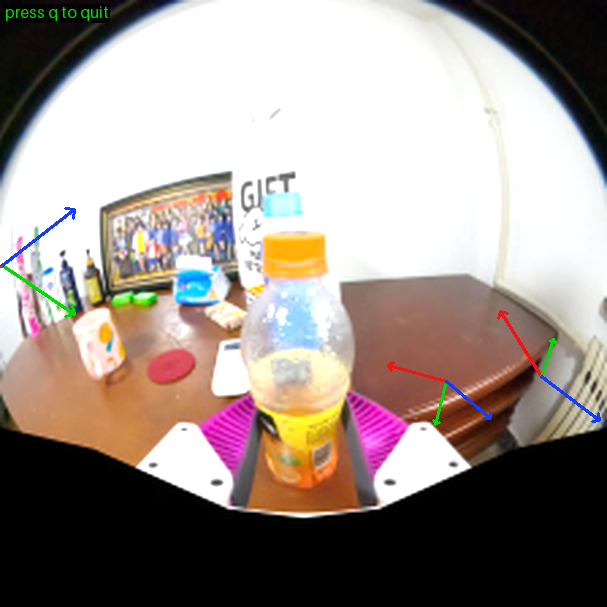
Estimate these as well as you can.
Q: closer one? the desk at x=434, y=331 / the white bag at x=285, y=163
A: white bag
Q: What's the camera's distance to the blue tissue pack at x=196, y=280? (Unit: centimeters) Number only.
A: 57.1
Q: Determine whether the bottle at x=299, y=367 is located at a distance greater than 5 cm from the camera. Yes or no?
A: Yes.
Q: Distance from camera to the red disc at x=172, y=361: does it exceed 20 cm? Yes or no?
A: Yes.
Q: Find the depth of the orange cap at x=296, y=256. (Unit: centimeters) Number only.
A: 9.3
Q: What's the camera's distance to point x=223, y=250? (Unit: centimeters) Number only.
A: 71.4
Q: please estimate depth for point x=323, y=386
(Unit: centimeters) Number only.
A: 10.2
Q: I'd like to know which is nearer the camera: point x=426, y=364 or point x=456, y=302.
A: point x=426, y=364
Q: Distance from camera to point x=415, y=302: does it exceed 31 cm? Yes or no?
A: Yes.
